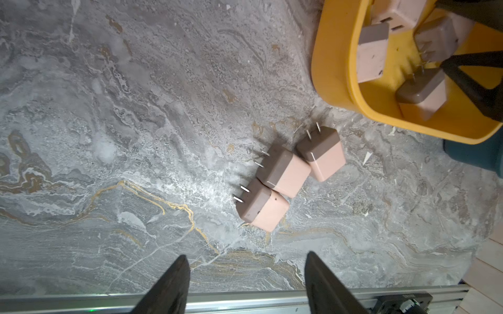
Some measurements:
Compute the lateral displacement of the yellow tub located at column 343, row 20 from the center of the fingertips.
Something like 7.1 centimeters to the right.

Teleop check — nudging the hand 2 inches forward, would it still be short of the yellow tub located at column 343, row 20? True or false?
true

